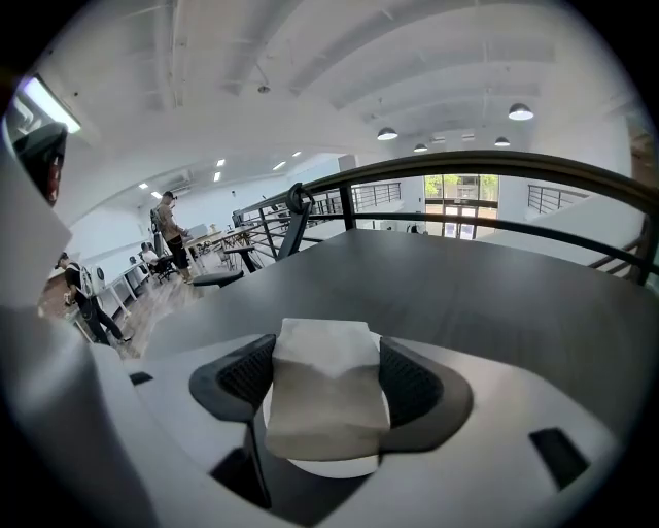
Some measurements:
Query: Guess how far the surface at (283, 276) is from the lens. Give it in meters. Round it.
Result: About 0.37 m.
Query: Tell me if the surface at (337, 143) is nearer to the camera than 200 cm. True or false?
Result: False.
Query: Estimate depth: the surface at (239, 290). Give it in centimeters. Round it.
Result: About 35 cm.
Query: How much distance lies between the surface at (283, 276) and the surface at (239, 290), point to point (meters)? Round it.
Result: About 0.11 m.
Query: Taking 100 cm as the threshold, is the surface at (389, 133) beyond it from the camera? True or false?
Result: True.
